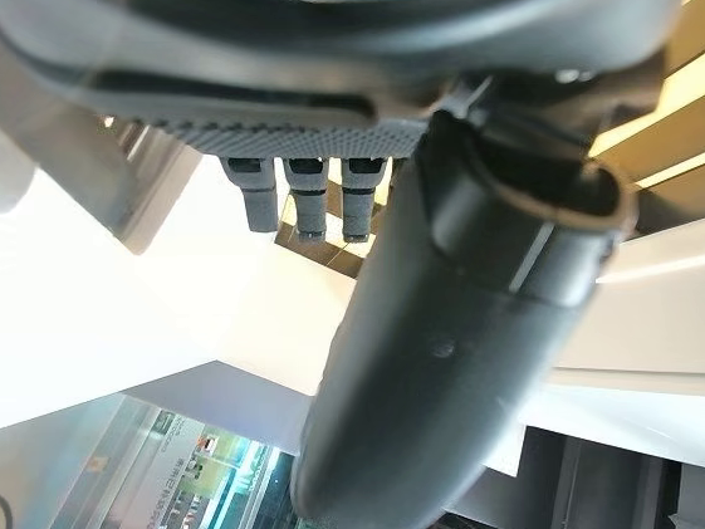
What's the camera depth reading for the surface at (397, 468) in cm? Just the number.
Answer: 7.4
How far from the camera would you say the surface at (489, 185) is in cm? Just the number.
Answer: 5.2
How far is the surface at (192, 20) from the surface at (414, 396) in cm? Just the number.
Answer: 6.8
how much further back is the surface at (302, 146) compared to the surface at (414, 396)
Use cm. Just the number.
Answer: 2.4
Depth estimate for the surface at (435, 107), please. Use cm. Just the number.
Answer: 6.5
